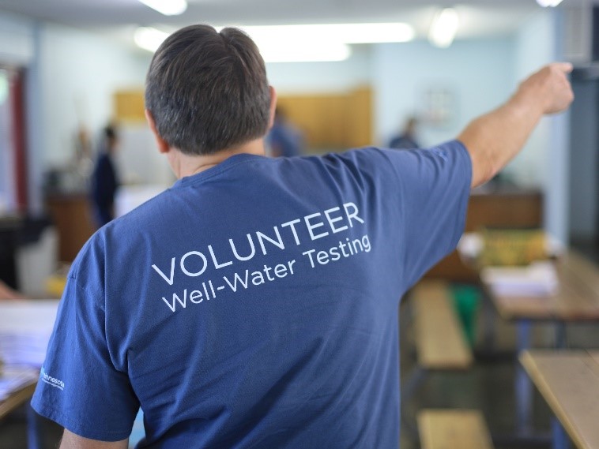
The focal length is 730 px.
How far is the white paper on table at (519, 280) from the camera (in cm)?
325.2
